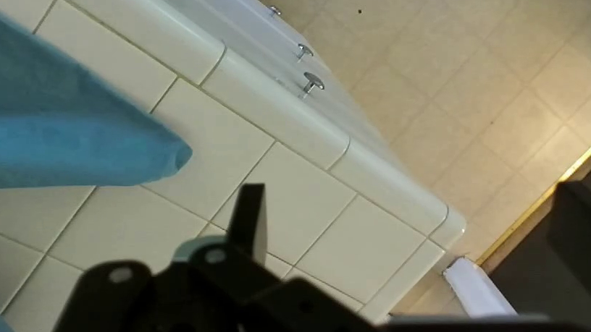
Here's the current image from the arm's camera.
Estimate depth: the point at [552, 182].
1741 mm
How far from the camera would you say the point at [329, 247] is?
574 mm
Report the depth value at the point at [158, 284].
115 mm
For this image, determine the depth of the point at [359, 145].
541 mm
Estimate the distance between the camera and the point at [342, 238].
572 mm
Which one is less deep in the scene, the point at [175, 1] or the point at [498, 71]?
The point at [175, 1]
